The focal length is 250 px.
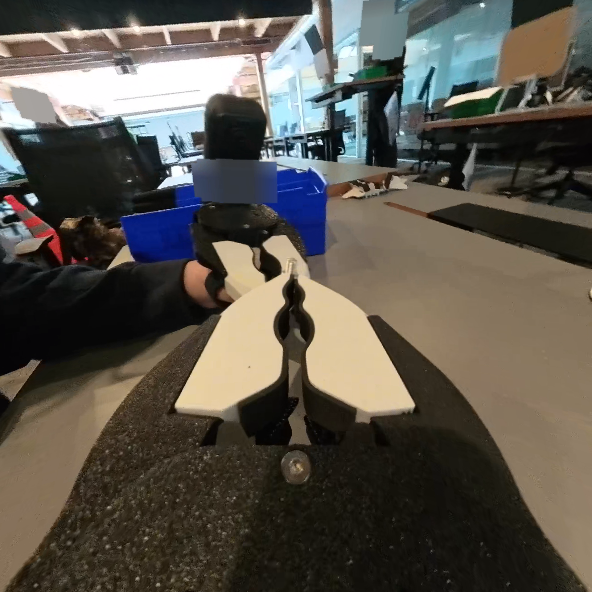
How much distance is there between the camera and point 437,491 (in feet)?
0.15

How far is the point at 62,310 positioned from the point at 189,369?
0.26 metres

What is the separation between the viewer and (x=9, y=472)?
172mm

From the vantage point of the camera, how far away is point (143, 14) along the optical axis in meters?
3.54

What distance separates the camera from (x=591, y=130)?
43.40 inches

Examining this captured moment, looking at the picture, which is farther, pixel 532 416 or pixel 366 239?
pixel 366 239

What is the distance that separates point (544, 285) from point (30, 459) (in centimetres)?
47.1

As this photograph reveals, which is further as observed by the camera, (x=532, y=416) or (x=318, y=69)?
(x=318, y=69)

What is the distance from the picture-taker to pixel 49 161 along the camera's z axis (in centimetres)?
108.1

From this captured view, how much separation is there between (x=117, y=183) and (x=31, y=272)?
1.23 metres

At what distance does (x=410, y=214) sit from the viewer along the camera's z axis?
1.599 feet

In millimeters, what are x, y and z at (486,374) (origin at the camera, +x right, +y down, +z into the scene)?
(141, 58, 183)

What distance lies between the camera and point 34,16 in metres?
3.25

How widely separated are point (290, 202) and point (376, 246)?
150 mm

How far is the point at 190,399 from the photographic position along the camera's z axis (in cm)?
6.5

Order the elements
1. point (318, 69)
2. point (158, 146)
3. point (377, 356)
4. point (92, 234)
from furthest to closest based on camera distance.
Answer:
point (158, 146) → point (318, 69) → point (92, 234) → point (377, 356)

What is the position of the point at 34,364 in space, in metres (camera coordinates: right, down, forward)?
(-0.278, 0.073, 0.264)
